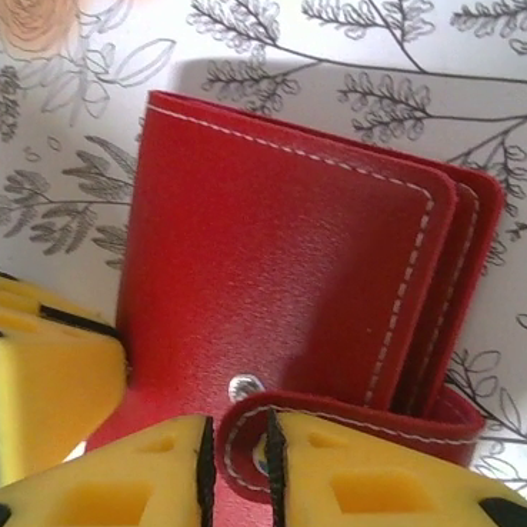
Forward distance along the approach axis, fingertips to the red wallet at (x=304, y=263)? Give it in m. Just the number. 0.021
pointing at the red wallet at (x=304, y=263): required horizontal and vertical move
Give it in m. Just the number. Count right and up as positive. (0.012, 0.022)
